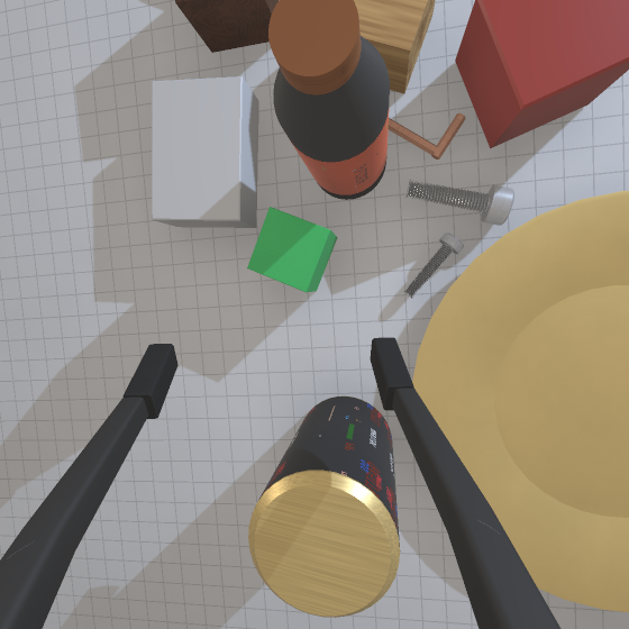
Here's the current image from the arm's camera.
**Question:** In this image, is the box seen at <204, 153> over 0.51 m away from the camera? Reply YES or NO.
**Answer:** NO

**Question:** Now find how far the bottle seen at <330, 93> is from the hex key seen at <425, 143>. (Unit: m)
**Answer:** 0.132 m

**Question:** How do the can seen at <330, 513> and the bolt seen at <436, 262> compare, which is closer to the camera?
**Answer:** The can

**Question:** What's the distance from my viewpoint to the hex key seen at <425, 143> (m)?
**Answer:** 0.257 m

